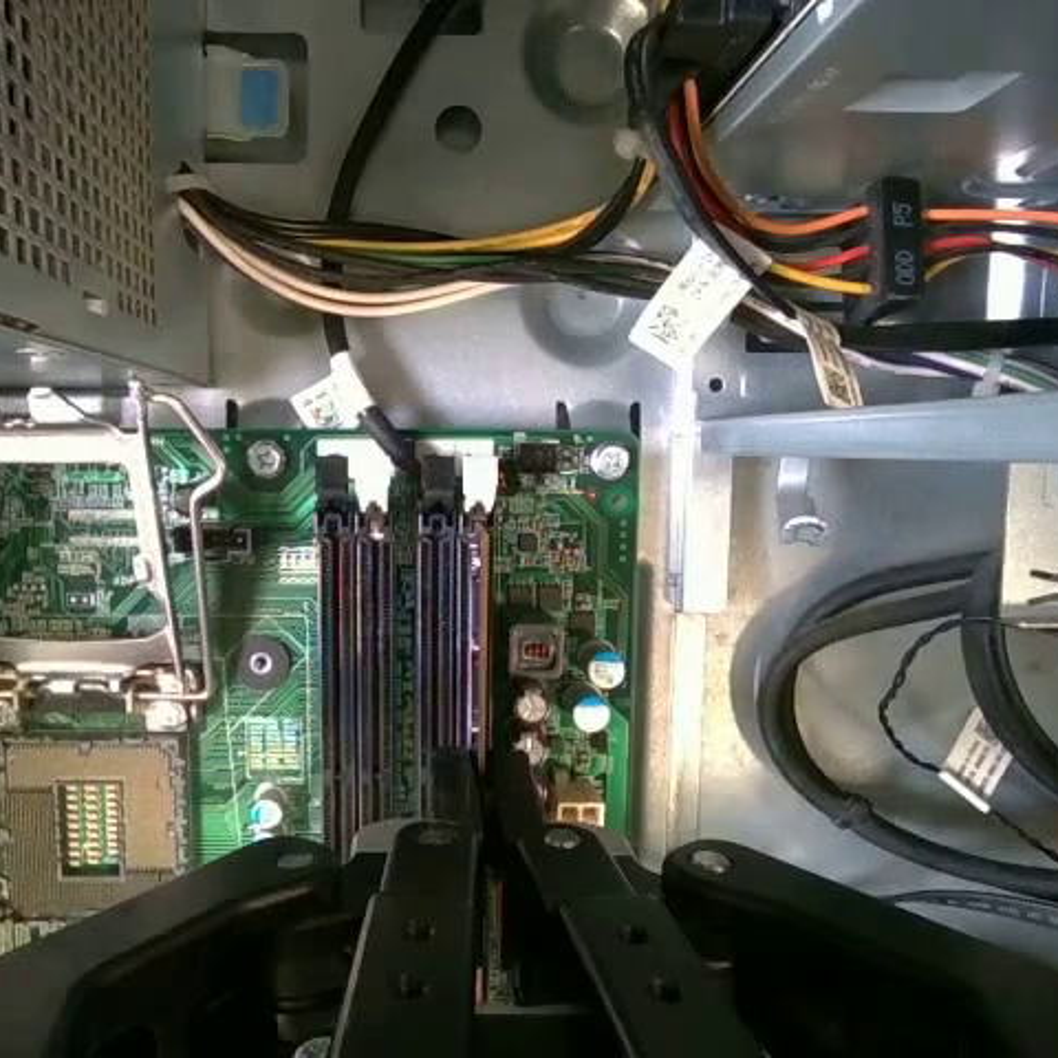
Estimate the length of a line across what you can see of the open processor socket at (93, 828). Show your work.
Actual size ≈ 3.9 cm
Endpoints: (1, 830), (182, 827)
Apparent size = √((182 - 1)² + (830 - 827)²) = 181 px
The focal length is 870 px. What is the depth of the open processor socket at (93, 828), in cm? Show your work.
Distance from the camera = focal length · actual size / apparent size = 870 · 3.9 / 181 = 18.7 cm
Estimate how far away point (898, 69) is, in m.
0.115
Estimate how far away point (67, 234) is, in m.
0.111
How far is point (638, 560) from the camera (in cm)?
19.5
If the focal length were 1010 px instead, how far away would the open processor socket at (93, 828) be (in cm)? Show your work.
Distance from the camera = focal length · actual size / apparent size = 1010 · 3.9 / 181 = 21.8 cm
